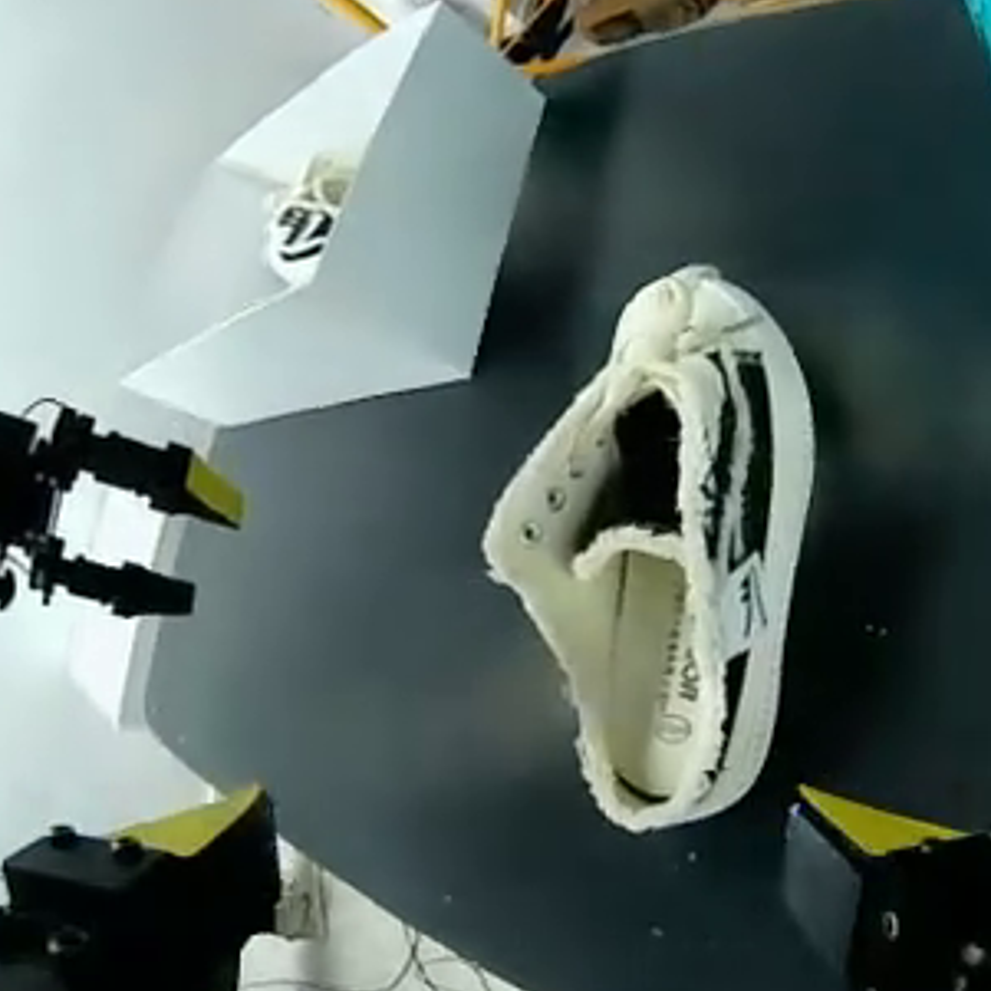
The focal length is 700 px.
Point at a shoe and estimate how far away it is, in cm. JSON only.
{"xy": [669, 551], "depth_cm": 24.9}
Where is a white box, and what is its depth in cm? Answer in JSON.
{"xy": [347, 222], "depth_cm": 37.2}
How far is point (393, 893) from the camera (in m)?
0.396
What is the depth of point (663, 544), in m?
0.249
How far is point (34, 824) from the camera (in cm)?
124.2
